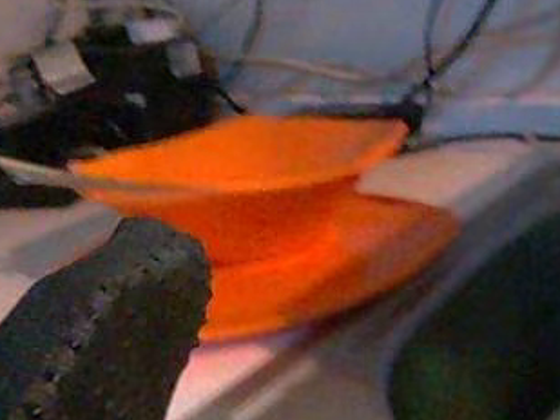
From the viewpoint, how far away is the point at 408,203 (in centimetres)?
48.5

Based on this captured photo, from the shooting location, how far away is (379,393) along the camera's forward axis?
0.301 meters

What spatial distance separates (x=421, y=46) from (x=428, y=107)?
59mm

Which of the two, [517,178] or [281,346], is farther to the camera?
[517,178]

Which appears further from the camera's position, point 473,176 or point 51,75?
point 51,75

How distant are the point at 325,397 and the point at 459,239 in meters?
0.183

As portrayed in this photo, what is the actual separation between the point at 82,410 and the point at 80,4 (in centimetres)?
88.2

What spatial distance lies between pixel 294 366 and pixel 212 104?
0.566m

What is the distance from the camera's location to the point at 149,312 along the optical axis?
0.086m

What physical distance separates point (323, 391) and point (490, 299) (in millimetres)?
160

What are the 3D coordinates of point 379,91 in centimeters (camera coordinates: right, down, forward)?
(9.9, -11.8, 71.3)

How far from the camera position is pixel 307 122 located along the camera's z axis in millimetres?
536

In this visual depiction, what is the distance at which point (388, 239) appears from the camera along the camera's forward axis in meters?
0.439

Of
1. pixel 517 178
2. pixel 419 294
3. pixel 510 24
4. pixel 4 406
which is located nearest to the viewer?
pixel 4 406

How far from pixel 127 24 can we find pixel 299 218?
48.6 cm

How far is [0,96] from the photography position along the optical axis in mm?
913

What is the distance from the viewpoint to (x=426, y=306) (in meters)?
0.374

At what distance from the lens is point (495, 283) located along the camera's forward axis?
1.412 ft

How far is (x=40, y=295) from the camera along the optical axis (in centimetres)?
7.9

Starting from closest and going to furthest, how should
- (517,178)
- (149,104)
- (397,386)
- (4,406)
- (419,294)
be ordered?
(4,406) → (397,386) → (419,294) → (517,178) → (149,104)

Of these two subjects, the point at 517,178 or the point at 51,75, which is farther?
the point at 51,75

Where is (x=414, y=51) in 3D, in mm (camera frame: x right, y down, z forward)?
(127, -150, 673)

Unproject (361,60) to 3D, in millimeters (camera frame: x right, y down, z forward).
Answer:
(82, -150, 719)
